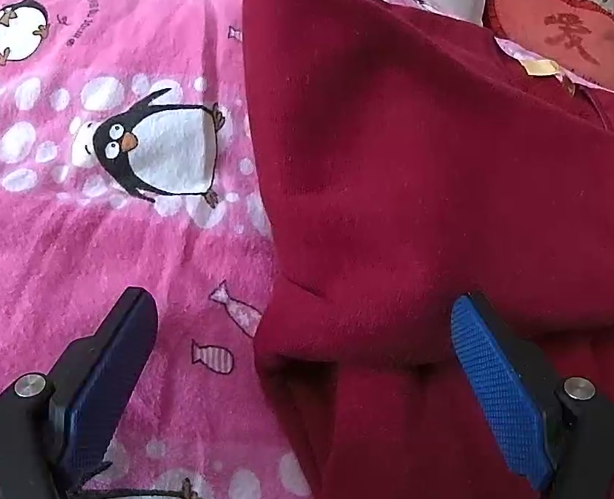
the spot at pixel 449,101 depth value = 16.4 cm.
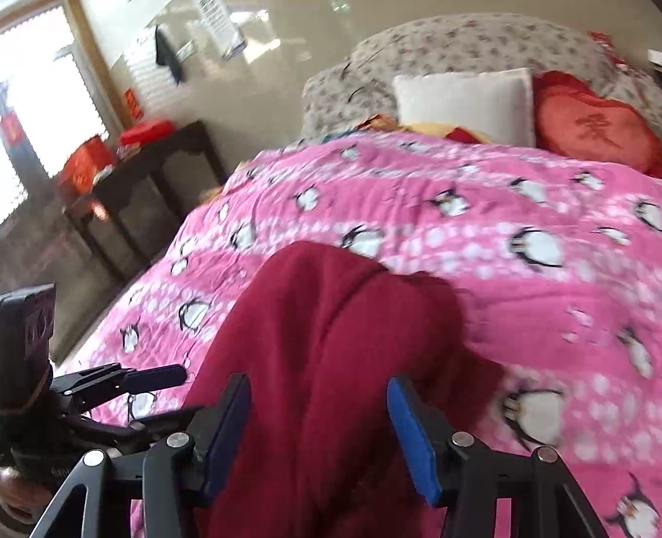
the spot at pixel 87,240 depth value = 172.3 cm.
